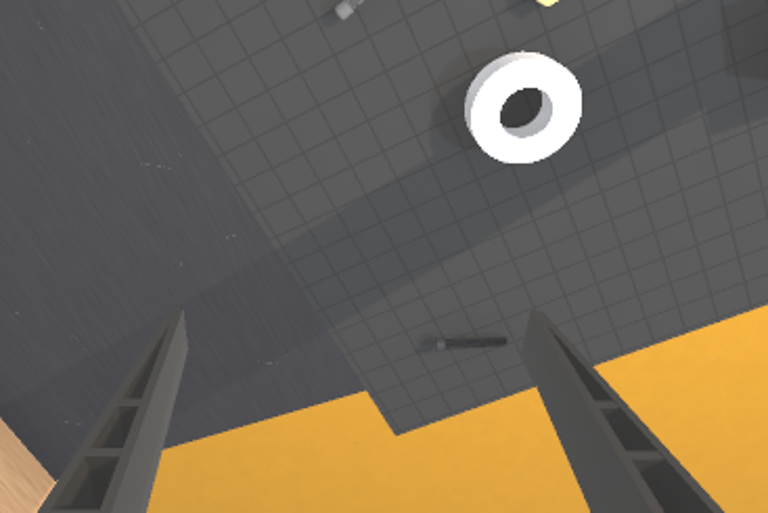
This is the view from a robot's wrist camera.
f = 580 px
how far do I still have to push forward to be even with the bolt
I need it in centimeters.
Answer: Roughly 25.1 centimeters.
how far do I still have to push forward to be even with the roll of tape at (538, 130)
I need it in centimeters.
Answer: Roughly 24.4 centimeters.
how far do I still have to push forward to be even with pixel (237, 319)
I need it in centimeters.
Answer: Roughly 26.3 centimeters.
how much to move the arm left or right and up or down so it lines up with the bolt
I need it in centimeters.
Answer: The move is 12.2 centimeters to the right and 21.6 centimeters down.
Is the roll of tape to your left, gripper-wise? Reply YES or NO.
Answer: NO.
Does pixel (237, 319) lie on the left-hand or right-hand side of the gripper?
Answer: Pretty sure it's left.
